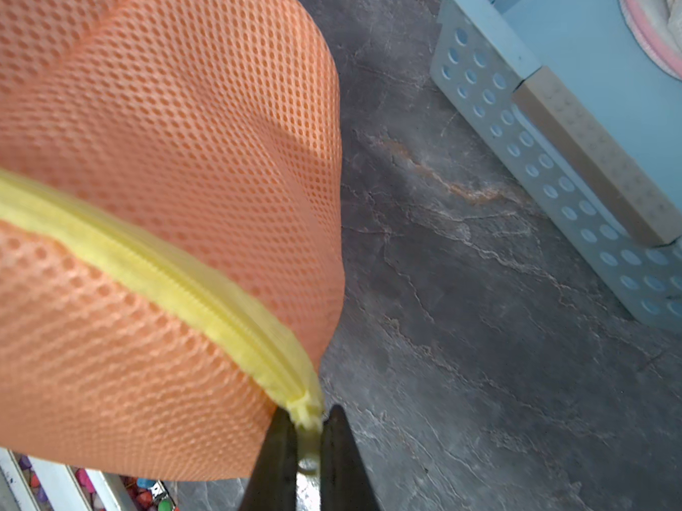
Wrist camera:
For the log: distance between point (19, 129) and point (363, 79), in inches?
About 8.5 inches
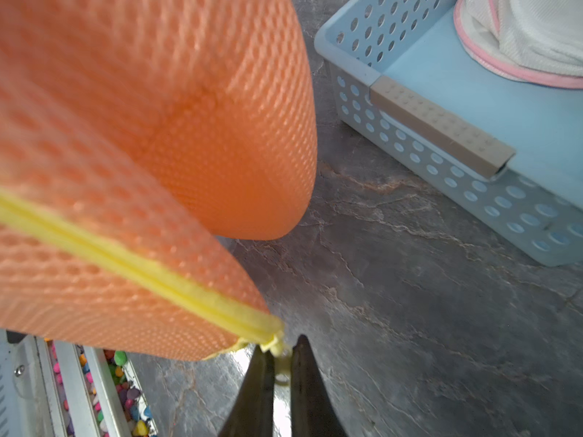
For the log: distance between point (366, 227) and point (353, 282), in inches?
About 1.7 inches
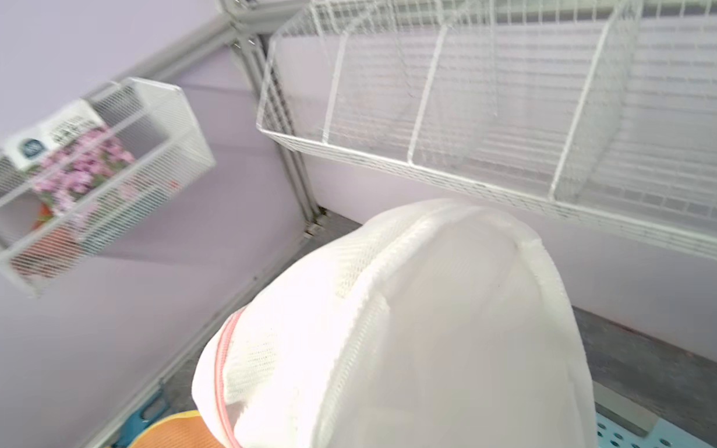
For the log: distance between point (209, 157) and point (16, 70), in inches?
About 10.0 inches
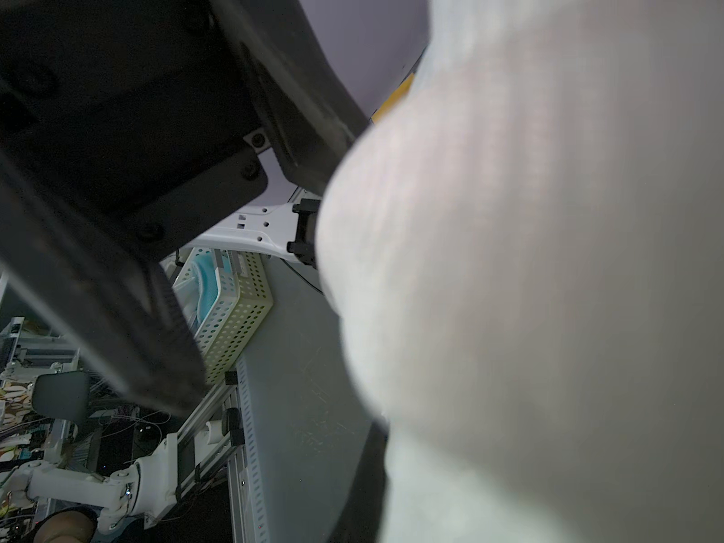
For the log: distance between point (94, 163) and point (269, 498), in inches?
About 24.2 inches
